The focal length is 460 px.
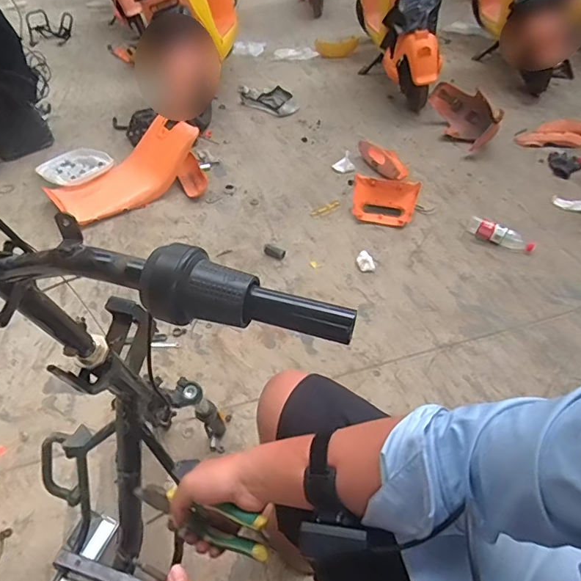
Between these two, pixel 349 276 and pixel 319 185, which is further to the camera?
pixel 319 185

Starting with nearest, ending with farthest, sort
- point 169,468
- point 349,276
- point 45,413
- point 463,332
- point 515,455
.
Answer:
point 515,455 → point 169,468 → point 45,413 → point 463,332 → point 349,276

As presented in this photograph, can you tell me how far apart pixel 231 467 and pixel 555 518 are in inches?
12.49

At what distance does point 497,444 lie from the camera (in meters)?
0.37

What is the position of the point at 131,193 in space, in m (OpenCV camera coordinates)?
(-0.645, -0.396, 1.804)

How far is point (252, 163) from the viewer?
2054 millimetres

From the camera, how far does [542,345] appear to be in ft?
4.50

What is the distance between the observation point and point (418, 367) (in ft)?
4.25

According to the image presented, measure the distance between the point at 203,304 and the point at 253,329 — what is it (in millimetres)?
1057

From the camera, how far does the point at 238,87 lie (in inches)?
103.36

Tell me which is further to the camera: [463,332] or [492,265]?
[492,265]

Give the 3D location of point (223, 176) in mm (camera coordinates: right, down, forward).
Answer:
(-299, -506, 1992)

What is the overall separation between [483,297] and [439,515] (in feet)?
3.90

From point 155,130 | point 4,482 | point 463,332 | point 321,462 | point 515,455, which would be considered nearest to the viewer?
point 515,455

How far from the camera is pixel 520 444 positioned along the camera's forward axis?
13.86 inches

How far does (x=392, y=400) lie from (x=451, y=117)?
1728mm

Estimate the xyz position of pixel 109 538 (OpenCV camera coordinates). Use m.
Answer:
(-0.378, 0.514, 0.951)

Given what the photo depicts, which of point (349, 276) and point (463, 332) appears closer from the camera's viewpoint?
point (463, 332)

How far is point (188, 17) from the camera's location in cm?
197.0

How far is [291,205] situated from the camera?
186.3 centimetres

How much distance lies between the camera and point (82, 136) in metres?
2.21

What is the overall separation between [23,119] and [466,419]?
221.1cm

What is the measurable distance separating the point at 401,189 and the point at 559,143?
1.03 m
